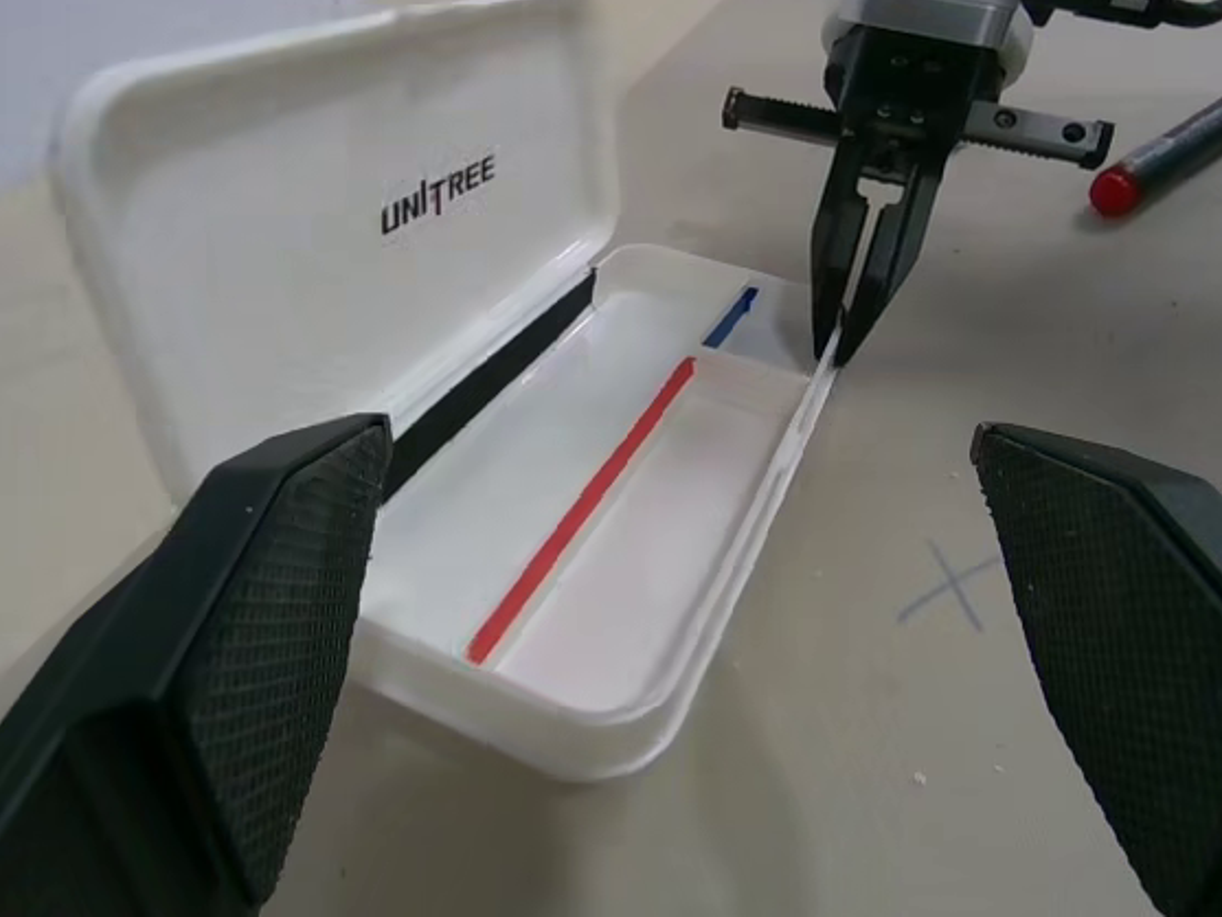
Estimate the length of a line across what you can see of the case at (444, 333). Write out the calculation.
Actual size ≈ 16.0 cm
Edges: (233, 44), (699, 682)
Size in pixels = √((699 - 233)² + (682 - 44)²) = 790 px
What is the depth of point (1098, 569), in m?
0.078
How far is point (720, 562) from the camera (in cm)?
22.6
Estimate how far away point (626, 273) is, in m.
0.330
